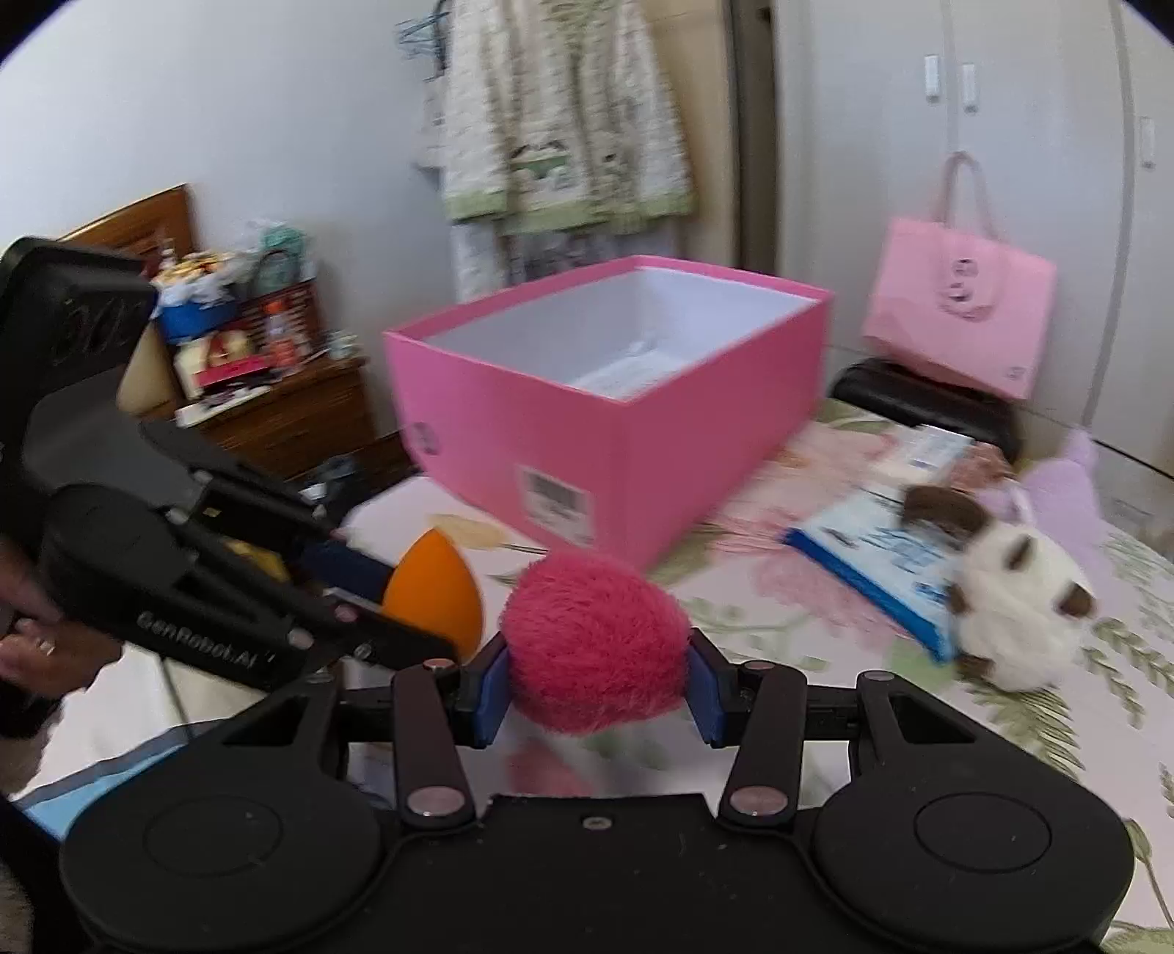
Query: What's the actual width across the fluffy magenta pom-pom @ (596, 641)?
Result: Maybe 1.8 inches.
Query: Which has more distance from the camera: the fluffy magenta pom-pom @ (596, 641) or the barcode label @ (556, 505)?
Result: The barcode label, I'd say.
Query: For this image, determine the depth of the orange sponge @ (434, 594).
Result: The orange sponge @ (434, 594) sits about 7.6 inches away.
